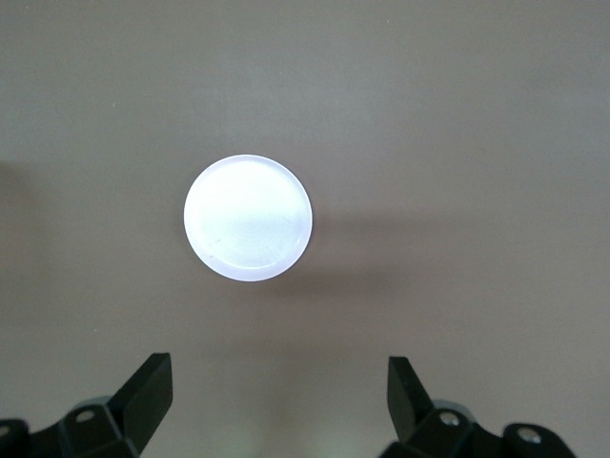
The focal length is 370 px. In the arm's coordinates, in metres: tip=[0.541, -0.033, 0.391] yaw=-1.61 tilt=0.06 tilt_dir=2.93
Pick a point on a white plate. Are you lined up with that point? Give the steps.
White plate: at (249, 219)
Where the gripper would land: (299, 226)
Gap right in the image ≈ -0.075 m
Gap up in the image ≈ 0.009 m
Image right, in the arm's axes = (cos(yaw), sin(yaw)) = (cos(-1.61), sin(-1.61)) = (-0.039, -0.999)
Image up, in the arm's axes = (-sin(yaw), cos(yaw)) = (0.999, -0.039)
Move = gap right · image right + gap up · image up = -0.075 · (-0.039, -0.999) + 0.009 · (0.999, -0.039) = (0.012, 0.075) m
Target = tip + move = (0.541, -0.033) + (0.012, 0.075) = (0.553, 0.042) m
Distance to move = √(0.012² + 0.075²) = 0.076 m
Lined up (within 0.02 m)? 0.076 ≥ 0.02, so no
